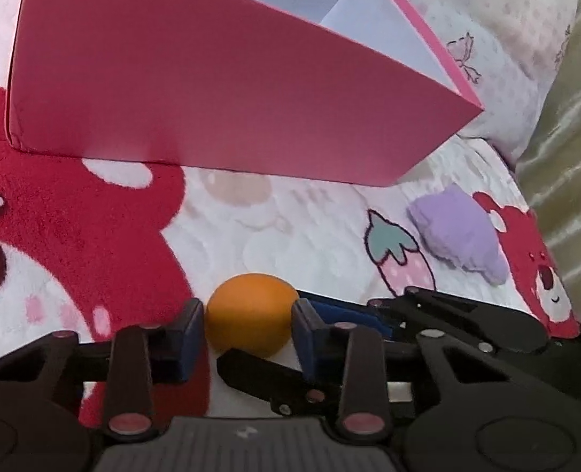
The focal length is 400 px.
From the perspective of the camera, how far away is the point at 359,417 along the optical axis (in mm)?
66

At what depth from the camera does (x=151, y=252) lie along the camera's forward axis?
17.8cm

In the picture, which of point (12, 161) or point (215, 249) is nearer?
point (12, 161)

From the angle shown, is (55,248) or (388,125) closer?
(55,248)

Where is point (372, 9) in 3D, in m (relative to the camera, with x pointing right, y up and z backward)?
(0.083, 0.210, -0.328)

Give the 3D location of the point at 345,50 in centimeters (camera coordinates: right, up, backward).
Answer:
(2.6, 8.3, -16.6)

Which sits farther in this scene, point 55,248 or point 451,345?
point 55,248

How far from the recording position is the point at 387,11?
31.5cm

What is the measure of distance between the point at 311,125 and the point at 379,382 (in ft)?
0.543

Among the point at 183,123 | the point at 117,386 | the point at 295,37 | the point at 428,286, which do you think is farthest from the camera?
the point at 428,286

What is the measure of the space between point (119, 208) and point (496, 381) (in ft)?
0.554

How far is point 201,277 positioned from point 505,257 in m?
0.346

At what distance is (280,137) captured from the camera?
21.7 cm

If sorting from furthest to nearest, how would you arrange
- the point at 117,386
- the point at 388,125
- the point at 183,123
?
1. the point at 388,125
2. the point at 183,123
3. the point at 117,386

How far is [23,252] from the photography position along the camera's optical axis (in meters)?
0.137

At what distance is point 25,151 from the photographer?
15.8 centimetres

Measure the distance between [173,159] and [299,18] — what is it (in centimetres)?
10.3

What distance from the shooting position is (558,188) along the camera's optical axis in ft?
2.525

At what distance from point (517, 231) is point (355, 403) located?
47.0 centimetres

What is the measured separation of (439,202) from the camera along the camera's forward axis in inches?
12.04

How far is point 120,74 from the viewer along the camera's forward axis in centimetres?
14.1

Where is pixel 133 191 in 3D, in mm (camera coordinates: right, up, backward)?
(-77, 22, -187)

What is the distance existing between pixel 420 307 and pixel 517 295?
0.793ft
